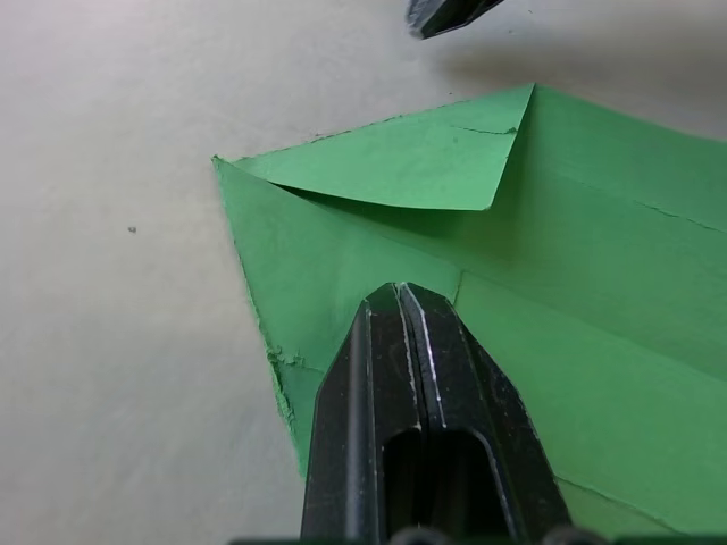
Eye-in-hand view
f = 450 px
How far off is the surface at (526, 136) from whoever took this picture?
about 12.9 cm
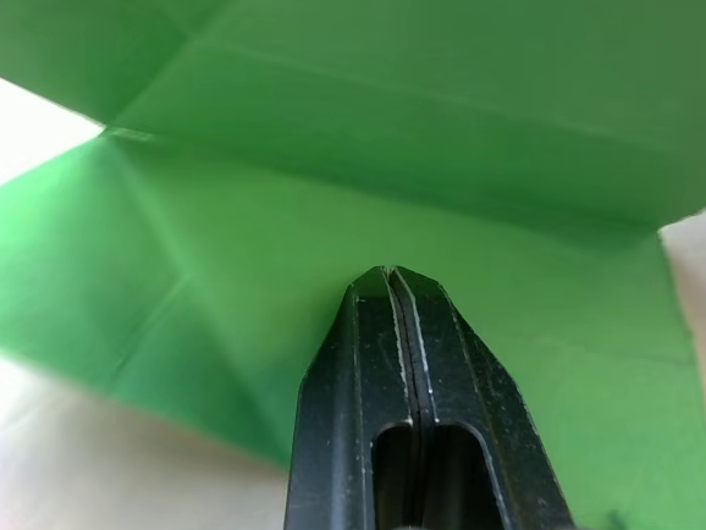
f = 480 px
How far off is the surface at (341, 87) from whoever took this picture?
about 8.8 cm
